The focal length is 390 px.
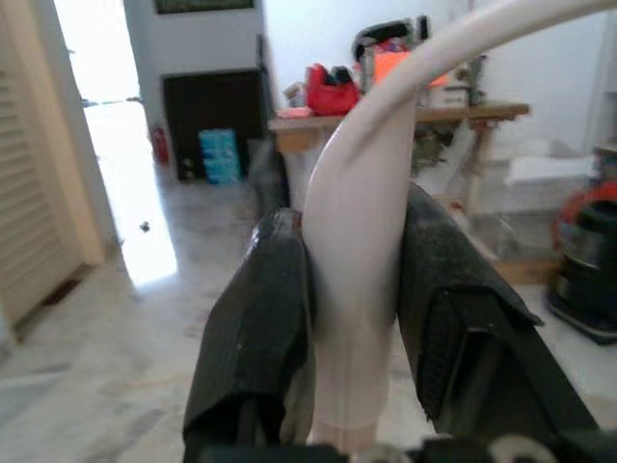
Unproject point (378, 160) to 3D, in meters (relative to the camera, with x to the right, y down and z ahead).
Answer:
(0.012, -0.011, 0.067)

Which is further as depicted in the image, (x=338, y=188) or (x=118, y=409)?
(x=118, y=409)

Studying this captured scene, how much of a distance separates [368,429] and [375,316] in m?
0.043

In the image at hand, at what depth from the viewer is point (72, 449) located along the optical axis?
2.971 ft

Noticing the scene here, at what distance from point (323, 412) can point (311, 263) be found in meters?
0.042

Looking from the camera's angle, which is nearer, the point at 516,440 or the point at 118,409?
the point at 516,440

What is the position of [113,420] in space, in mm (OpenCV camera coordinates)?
(-486, 489, 969)

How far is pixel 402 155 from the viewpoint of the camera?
0.230 ft

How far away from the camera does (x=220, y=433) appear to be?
83 mm

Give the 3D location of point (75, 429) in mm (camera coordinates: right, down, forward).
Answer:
(-568, 502, 951)

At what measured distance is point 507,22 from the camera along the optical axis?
86mm

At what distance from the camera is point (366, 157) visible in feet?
0.219

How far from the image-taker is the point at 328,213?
72 mm

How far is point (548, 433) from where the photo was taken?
7.9 centimetres

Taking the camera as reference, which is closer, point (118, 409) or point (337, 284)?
point (337, 284)

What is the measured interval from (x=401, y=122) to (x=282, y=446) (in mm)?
74

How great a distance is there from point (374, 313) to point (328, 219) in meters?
0.023

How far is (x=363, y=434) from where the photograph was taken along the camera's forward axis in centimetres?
10.3

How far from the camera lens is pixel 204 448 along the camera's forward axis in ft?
0.267

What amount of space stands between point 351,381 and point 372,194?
47 millimetres
